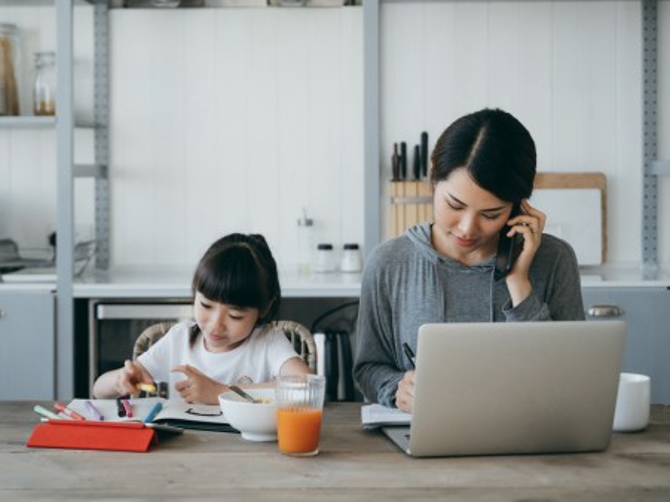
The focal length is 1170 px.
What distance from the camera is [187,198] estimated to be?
427 centimetres

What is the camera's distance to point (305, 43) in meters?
4.22

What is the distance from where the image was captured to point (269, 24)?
4.22m

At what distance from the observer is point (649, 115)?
164 inches

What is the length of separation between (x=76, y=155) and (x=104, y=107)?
202 mm

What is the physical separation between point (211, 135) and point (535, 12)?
1.25 meters

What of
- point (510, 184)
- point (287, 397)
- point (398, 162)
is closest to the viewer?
point (287, 397)

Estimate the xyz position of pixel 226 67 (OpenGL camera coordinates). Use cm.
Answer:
(-39, 66, -424)

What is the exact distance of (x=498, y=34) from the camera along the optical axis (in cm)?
420

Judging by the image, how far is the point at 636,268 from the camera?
4164 millimetres

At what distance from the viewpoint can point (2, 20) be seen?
4.23m

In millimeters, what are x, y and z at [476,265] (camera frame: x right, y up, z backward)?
(296, -30, -2453)

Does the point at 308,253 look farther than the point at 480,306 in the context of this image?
Yes

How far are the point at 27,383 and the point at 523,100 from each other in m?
1.97

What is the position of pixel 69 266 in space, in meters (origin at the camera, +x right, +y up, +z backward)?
(-0.84, -0.05, -3.73)

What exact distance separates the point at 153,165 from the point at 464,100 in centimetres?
115

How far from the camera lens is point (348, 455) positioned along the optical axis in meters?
1.95

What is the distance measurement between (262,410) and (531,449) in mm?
454

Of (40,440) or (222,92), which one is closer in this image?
(40,440)

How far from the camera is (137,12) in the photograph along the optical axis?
4.23 meters

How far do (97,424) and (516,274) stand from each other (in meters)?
0.87

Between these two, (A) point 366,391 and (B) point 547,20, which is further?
(B) point 547,20

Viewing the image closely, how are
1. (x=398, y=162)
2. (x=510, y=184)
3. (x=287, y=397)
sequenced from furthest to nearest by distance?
(x=398, y=162), (x=510, y=184), (x=287, y=397)
